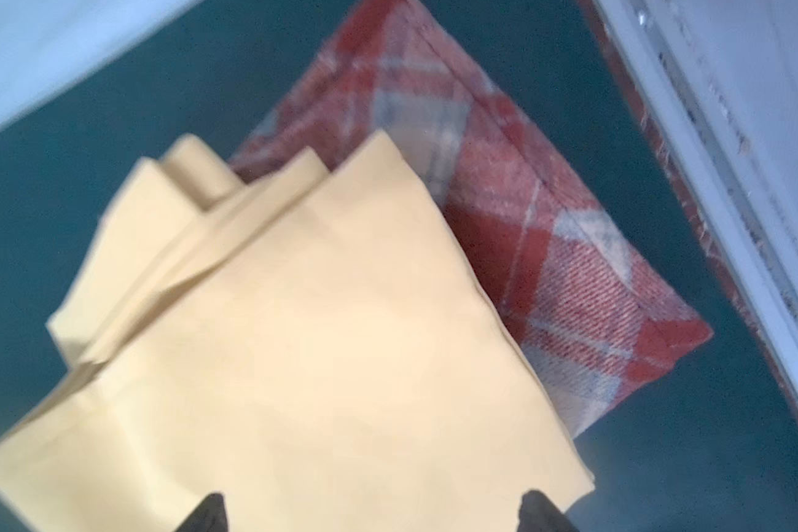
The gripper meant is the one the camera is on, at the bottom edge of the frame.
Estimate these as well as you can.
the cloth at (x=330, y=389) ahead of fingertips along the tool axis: 3.1 in
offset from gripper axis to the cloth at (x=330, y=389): left: 0.5 in; down: 1.2 in
